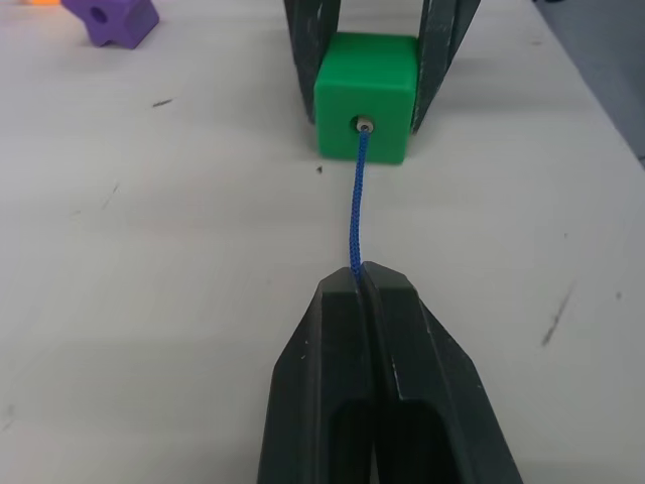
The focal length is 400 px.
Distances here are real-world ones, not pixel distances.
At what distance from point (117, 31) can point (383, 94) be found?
0.14 m

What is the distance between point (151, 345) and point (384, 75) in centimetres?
9.5

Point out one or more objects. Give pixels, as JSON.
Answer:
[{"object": "dark-blue lace", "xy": [358, 207]}]

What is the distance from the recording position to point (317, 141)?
127mm

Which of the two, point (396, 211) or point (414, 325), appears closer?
point (414, 325)

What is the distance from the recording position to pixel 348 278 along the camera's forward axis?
8.6cm

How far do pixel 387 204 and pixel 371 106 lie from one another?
0.095 ft

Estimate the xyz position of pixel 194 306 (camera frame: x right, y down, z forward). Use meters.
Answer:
(-0.033, 0.017, 0.103)

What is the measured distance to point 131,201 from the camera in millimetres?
127

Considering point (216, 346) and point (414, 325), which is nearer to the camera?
point (414, 325)

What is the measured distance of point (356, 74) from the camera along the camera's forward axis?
0.11 metres

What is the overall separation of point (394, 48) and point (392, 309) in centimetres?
8.6

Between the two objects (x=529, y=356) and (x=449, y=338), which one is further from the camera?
(x=529, y=356)

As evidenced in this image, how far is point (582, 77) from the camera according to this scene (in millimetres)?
156

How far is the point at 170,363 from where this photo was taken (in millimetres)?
94

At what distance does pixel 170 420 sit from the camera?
8.6 centimetres

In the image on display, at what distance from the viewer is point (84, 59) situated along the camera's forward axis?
0.18 metres

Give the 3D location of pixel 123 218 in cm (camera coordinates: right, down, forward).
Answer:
(-6.2, -0.7, 12.4)
